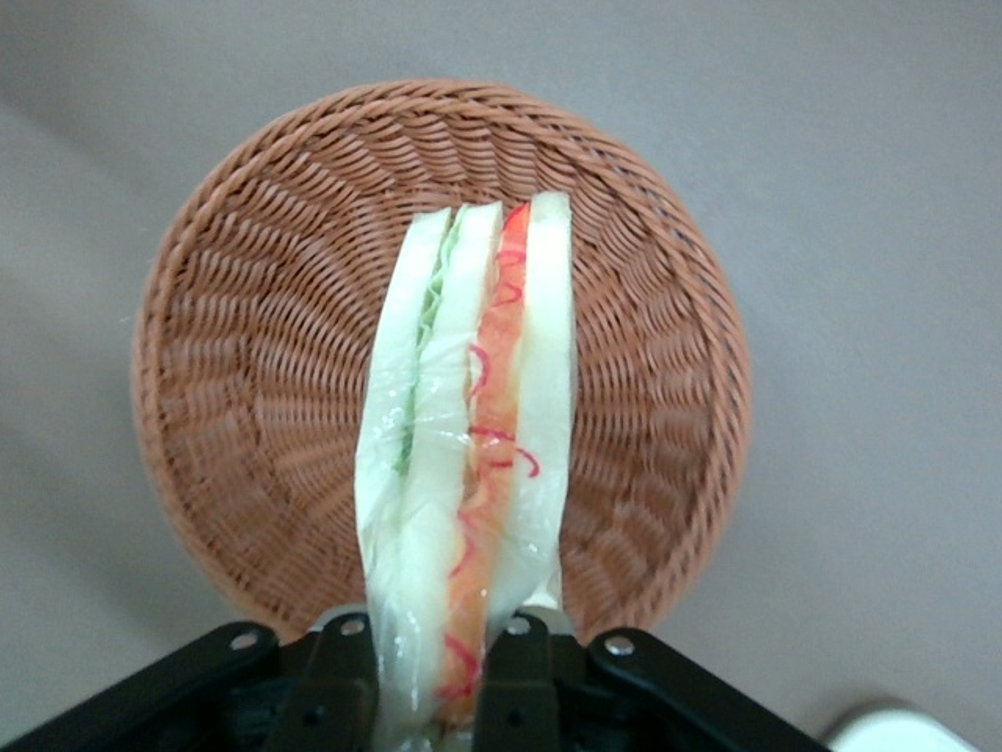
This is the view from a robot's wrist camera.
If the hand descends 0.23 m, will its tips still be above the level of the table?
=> no
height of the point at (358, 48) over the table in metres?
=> ~0.000 m
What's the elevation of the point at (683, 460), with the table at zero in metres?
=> ~0.042 m
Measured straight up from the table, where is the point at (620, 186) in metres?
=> ~0.063 m
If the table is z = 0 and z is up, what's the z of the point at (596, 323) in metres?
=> ~0.018 m
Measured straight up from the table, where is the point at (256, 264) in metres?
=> ~0.023 m
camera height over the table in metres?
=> ~0.326 m
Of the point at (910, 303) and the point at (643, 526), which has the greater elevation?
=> the point at (643, 526)
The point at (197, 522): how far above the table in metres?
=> ~0.052 m
